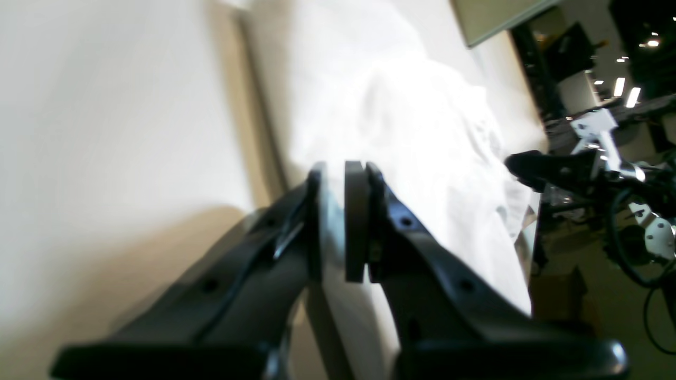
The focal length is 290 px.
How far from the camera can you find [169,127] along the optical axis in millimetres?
108

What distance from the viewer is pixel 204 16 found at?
129mm

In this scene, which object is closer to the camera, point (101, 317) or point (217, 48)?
point (101, 317)

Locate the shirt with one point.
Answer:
(412, 121)

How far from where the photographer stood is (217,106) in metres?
0.124

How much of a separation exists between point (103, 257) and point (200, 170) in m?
0.043

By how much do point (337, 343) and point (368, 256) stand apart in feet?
0.179

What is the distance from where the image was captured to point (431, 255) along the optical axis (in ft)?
0.230

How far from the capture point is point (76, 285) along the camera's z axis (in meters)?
0.081

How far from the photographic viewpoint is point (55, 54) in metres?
0.088

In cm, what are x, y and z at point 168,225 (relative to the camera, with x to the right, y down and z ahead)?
(-6.2, 1.1, 10.1)

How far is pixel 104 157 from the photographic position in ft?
0.301

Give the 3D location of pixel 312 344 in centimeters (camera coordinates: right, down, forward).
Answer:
(-1.3, 6.6, 12.5)

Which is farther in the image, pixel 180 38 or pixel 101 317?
pixel 180 38

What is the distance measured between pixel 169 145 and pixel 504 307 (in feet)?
0.383

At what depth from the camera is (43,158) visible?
81 millimetres

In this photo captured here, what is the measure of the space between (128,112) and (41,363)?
7.7 centimetres
